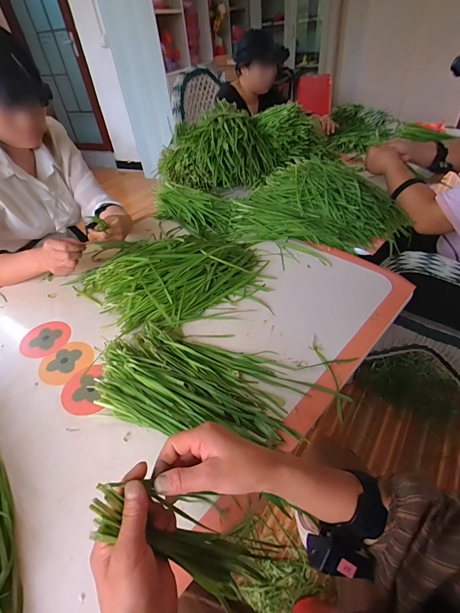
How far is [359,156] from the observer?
119.9cm

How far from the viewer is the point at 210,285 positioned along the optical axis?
2.180 ft

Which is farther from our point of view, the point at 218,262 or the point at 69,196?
the point at 69,196

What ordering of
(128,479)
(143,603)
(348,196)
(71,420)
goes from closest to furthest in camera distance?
(143,603) → (128,479) → (71,420) → (348,196)

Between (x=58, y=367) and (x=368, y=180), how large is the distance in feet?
3.403

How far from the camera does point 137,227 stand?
91.2 centimetres

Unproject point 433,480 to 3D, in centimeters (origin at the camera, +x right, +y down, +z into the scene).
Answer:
(67.9, 57.9, 104.2)

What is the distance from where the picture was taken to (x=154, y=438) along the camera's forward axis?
0.455 metres

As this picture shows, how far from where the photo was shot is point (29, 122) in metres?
0.713

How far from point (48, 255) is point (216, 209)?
441 millimetres

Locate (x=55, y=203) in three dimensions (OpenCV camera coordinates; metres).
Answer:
(-0.500, -0.294, 0.898)

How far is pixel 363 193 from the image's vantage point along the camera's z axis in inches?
32.54

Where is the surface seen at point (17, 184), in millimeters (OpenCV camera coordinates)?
(-543, -310, 798)

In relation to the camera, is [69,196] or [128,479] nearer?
[128,479]

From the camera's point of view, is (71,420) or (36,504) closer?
(36,504)

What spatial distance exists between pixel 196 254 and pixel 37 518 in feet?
1.666

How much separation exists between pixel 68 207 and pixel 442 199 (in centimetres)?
102.8

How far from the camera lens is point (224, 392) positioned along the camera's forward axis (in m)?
0.489

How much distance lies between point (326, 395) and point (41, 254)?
65.6 centimetres

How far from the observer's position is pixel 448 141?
3.491 feet

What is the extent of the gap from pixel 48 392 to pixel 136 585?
37.3cm

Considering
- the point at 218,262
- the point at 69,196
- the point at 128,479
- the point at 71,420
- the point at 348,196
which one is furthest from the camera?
the point at 69,196

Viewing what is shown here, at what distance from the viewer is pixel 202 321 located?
0.621 m
